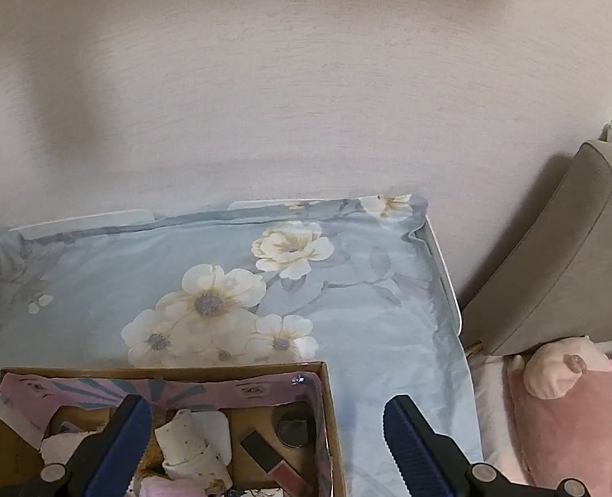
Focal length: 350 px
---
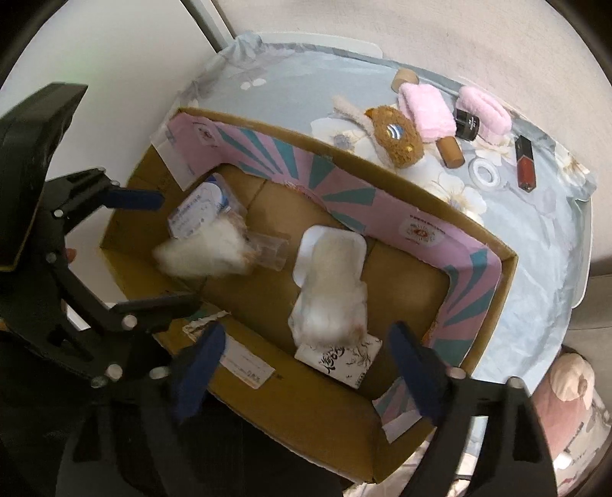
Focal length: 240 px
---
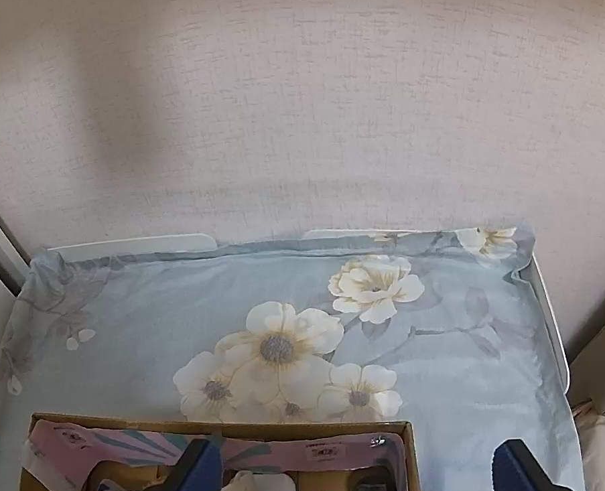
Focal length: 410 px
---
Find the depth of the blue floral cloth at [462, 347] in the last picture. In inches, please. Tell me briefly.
The blue floral cloth at [462, 347] in the last picture sits about 15.5 inches away.
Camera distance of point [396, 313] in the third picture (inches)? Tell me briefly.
17.1 inches.
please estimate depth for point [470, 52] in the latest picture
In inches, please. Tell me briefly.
Maybe 12.3 inches.
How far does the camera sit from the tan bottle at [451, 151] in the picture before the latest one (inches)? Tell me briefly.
Close to 7.7 inches.
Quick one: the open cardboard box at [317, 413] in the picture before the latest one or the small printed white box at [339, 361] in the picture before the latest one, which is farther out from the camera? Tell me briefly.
The more distant is the small printed white box.
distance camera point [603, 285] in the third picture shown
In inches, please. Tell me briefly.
Roughly 19.1 inches.
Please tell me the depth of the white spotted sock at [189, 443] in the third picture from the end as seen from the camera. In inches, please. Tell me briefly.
Estimated at 10.5 inches.
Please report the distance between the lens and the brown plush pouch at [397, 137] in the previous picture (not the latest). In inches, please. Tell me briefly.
Roughly 7.6 inches.
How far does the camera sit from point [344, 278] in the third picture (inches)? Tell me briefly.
About 18.7 inches.
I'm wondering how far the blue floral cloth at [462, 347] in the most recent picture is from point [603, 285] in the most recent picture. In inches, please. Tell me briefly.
Approximately 11.6 inches.
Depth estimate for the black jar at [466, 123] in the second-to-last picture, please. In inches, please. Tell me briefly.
Approximately 7.4 inches.
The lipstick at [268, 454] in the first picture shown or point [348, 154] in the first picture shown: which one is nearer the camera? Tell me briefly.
Going with the lipstick at [268, 454] in the first picture shown.
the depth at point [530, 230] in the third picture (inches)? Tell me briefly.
That's 17.2 inches.
